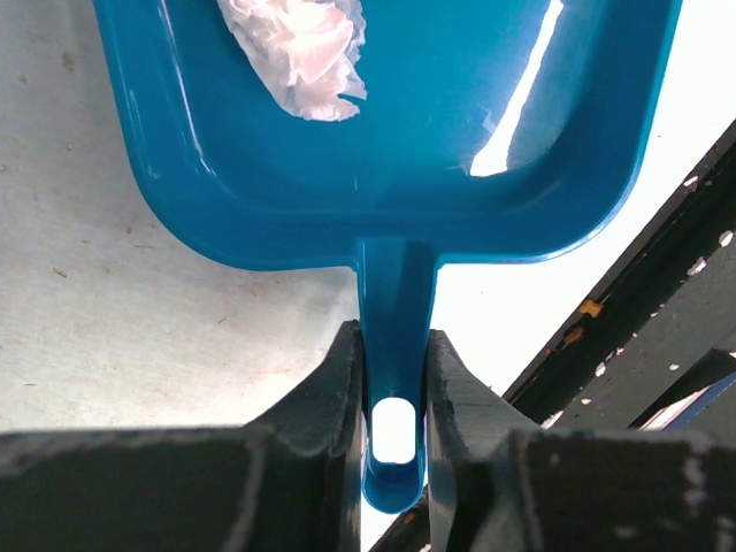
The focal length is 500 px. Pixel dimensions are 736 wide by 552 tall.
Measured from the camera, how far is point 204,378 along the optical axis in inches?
7.00

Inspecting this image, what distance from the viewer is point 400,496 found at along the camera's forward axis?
0.123 meters

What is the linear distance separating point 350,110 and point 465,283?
71mm

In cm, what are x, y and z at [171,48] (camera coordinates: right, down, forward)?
(-4.5, -5.3, 11.8)

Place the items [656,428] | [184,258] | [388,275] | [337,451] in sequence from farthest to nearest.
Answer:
1. [656,428]
2. [184,258]
3. [388,275]
4. [337,451]

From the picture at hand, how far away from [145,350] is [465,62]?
0.436 feet

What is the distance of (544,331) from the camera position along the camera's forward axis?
180 mm

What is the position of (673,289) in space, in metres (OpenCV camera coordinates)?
(0.113, 0.005, 0.173)

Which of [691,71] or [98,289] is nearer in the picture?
[691,71]

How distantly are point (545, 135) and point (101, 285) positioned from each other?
0.136m

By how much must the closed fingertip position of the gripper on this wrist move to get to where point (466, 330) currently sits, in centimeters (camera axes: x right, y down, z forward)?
(2.5, 0.1, 2.8)

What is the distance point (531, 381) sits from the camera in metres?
0.208

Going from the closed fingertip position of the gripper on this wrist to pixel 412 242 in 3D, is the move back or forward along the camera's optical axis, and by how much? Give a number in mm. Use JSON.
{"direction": "back", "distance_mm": 22}

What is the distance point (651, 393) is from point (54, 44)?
23.6 centimetres

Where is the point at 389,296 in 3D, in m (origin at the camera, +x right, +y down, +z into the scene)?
(0.006, 0.005, 0.126)

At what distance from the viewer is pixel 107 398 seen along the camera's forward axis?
0.585ft

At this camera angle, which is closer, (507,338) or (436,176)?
(436,176)

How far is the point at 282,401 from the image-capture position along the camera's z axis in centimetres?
9.1

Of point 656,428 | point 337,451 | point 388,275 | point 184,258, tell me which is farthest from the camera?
point 656,428

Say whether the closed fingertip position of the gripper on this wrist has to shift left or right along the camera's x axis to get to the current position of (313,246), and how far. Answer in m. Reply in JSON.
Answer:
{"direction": "left", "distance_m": 0.025}

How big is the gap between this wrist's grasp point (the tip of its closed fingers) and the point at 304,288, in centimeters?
3.6

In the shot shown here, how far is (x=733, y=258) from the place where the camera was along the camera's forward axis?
0.544 ft

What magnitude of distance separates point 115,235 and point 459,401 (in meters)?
0.110

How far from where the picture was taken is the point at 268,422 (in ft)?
0.263

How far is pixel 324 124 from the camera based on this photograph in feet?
0.420
